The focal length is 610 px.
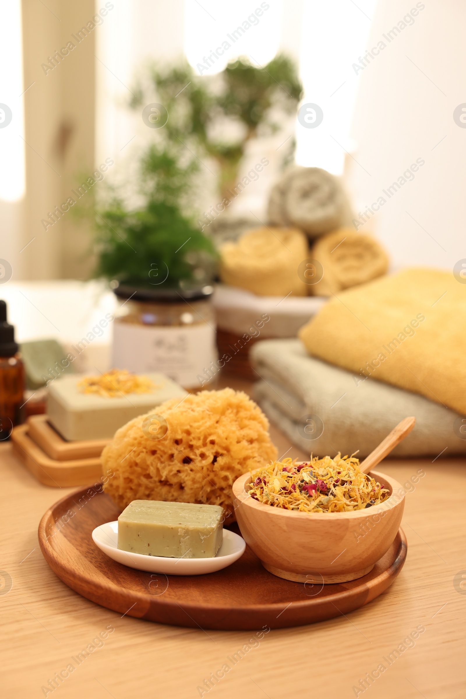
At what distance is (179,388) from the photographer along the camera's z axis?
2.43 feet

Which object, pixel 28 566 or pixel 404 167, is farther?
pixel 404 167

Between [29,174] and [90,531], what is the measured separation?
231 centimetres

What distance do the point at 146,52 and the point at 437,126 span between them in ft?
5.35

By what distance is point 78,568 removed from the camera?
0.45 m

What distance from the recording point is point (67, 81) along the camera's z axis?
252 centimetres

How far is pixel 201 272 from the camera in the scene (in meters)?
1.13

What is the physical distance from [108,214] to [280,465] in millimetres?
636

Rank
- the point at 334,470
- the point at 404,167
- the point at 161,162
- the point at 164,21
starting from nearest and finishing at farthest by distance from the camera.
the point at 334,470
the point at 161,162
the point at 404,167
the point at 164,21

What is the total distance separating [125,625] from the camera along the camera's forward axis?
411 millimetres

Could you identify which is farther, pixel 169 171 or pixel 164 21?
pixel 164 21

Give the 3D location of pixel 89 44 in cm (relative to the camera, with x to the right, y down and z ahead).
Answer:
(-58, -123, 247)

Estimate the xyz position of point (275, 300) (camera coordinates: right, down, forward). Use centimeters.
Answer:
(7, -9, 106)

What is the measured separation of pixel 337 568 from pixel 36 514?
31cm

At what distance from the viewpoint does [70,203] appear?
1103mm

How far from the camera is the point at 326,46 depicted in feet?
5.49

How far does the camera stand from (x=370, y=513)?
41 cm

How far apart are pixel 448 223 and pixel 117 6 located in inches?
77.6

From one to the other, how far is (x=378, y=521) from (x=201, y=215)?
2.52ft

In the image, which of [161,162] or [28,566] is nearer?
[28,566]

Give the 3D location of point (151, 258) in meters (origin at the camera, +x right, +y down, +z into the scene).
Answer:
(-0.13, -0.15, 0.98)

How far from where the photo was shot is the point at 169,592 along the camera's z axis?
0.42 m

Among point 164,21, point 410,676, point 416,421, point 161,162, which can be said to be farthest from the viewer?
point 164,21
